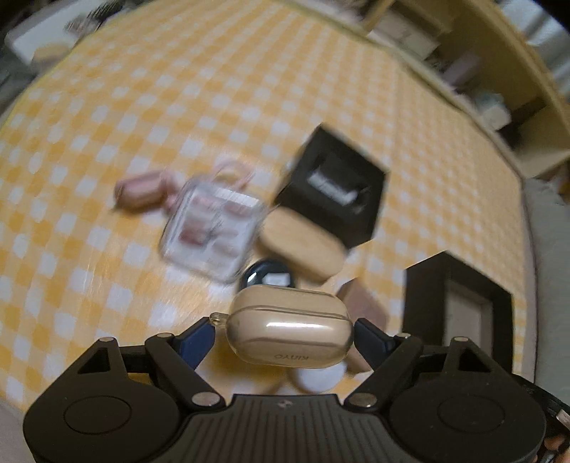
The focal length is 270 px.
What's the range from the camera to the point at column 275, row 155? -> 26.7 cm
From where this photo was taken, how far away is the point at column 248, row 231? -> 21.5 cm
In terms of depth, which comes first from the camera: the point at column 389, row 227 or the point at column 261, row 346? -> the point at column 261, row 346
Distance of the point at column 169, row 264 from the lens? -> 20.0 cm
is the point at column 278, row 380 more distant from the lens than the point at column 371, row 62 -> no
